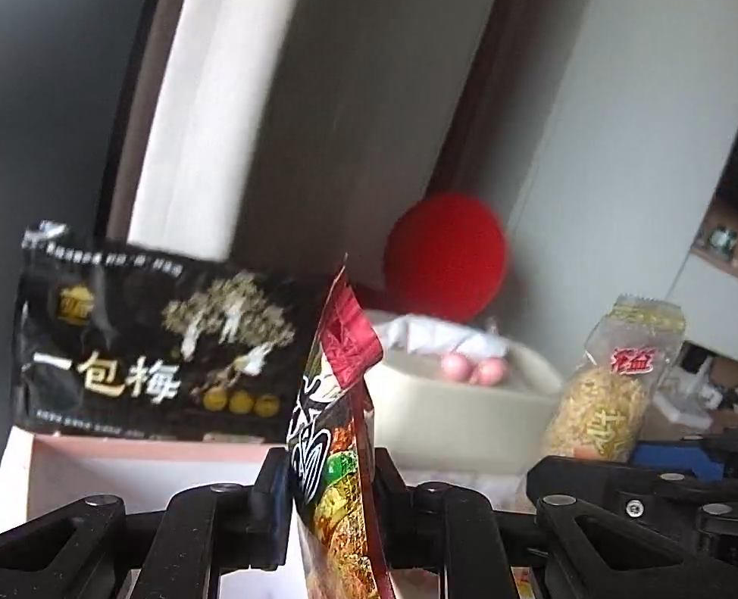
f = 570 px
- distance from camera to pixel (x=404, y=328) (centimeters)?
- ~51.2 cm
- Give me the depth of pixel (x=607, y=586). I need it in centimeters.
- ~6.5 cm
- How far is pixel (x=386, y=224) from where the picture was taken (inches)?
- ~34.7 in
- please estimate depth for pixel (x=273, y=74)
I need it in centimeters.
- ~41.6 cm
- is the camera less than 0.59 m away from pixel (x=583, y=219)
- No
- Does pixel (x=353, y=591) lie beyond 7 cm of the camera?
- Yes
